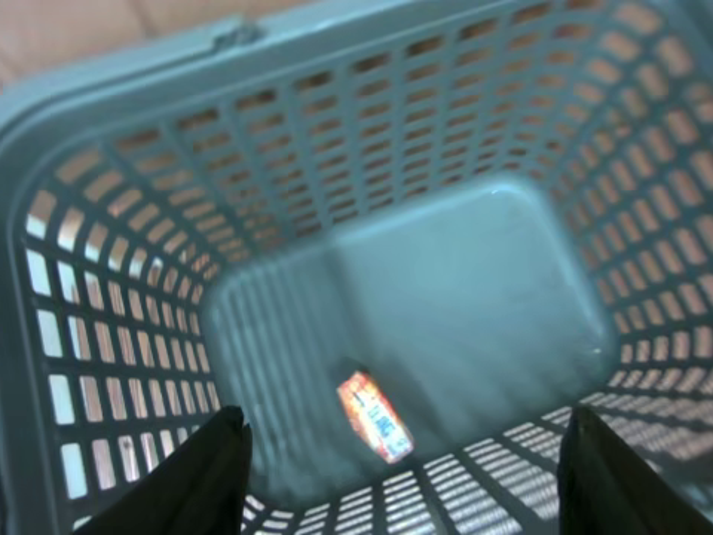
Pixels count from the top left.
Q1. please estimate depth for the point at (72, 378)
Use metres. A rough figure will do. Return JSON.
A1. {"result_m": 0.27}

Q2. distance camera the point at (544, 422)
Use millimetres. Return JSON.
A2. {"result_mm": 407}

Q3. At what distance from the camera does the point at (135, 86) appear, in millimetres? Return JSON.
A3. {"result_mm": 238}

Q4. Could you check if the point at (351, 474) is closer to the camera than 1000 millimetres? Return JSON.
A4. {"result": true}

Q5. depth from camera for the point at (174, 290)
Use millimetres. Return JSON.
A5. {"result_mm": 415}

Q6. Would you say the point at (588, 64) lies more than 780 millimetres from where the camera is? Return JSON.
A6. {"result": false}

